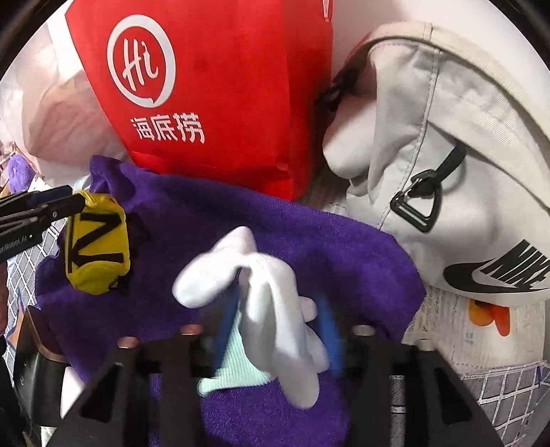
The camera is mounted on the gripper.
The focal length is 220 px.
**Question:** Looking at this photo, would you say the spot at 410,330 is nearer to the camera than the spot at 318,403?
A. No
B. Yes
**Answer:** A

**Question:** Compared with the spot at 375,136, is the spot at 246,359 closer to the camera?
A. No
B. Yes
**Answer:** B

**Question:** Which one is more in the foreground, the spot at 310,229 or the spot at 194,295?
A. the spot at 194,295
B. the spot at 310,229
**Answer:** A

